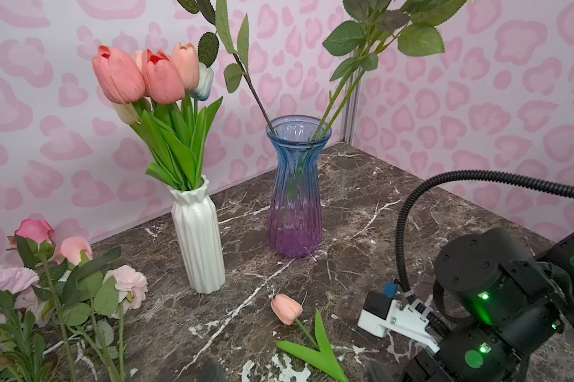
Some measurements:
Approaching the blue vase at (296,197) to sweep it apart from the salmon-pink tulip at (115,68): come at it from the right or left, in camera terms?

Left

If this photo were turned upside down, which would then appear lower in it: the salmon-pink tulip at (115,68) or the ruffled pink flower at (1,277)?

The salmon-pink tulip

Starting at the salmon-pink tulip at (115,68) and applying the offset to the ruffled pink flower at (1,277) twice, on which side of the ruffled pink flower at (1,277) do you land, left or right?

Left

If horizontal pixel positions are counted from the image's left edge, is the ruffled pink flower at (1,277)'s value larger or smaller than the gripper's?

Smaller

